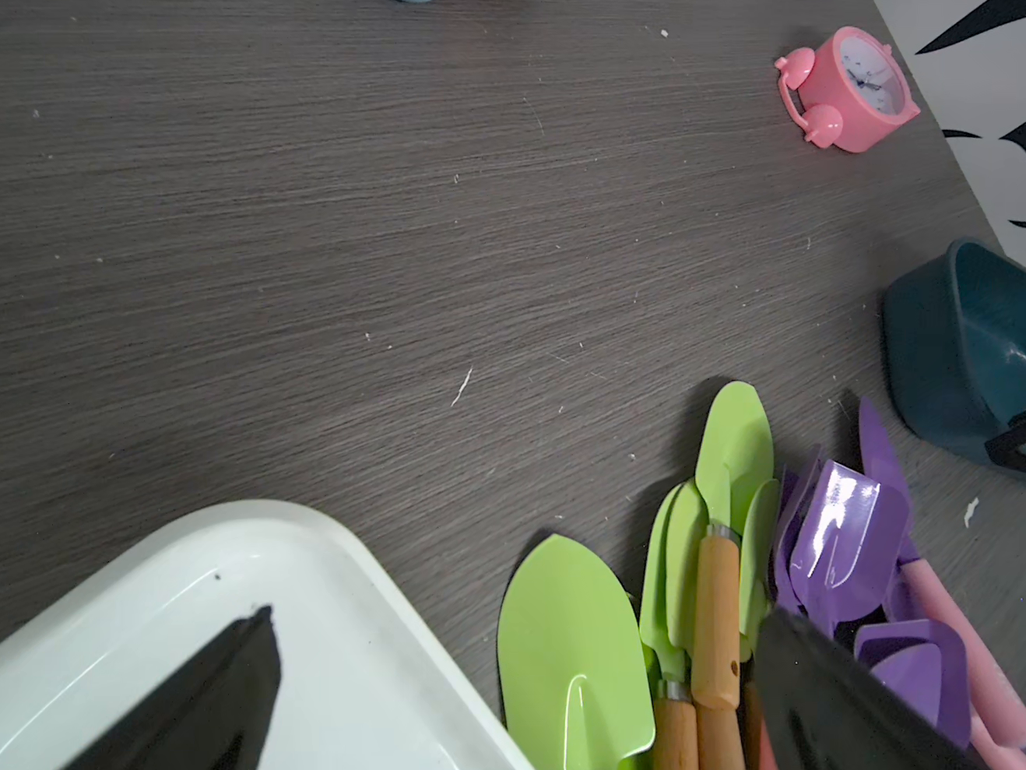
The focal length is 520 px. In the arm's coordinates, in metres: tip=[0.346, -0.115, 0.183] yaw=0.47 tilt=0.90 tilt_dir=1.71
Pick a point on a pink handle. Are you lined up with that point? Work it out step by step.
Pink handle: pixel (994, 697)
Going straight down, the gripper lands at: (399, 612)
Gap right in the image ~ 0.375 m
Gap up in the image ~ -0.058 m
Image right, in the arm's axes = (cos(yaw), sin(yaw)) = (cos(0.47), sin(0.47)) = (0.892, 0.453)
Image up, in the arm's axes = (-sin(yaw), cos(yaw)) = (-0.453, 0.892)
Move = gap right * image right + gap up * image up = 0.375 * (0.892, 0.453) + (-0.058) * (-0.453, 0.892) = (0.361, 0.118) m
New position = tip + move = (0.346, -0.115) + (0.361, 0.118) = (0.707, 0.003) m
Distance to move = sqrt(0.361**2 + 0.118**2) = 0.380 m
Lined up (within 0.02 m)? 0.380 >= 0.02, so no
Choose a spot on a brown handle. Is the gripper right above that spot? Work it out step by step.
Brown handle: pixel (719, 560)
Going straight down, the gripper lands at: (399, 612)
Gap right in the image ~ 0.183 m
Gap up in the image ~ 0.016 m
Image right, in the arm's axes = (cos(yaw), sin(yaw)) = (cos(0.47), sin(0.47)) = (0.892, 0.453)
Image up, in the arm's axes = (-sin(yaw), cos(yaw)) = (-0.453, 0.892)
Move = gap right * image right + gap up * image up = 0.183 * (0.892, 0.453) + 0.016 * (-0.453, 0.892) = (0.156, 0.097) m
New position = tip + move = (0.346, -0.115) + (0.156, 0.097) = (0.502, -0.018) m
Distance to move = sqrt(0.156**2 + 0.097**2) = 0.184 m
Lined up (within 0.02 m)? 0.184 >= 0.02, so no
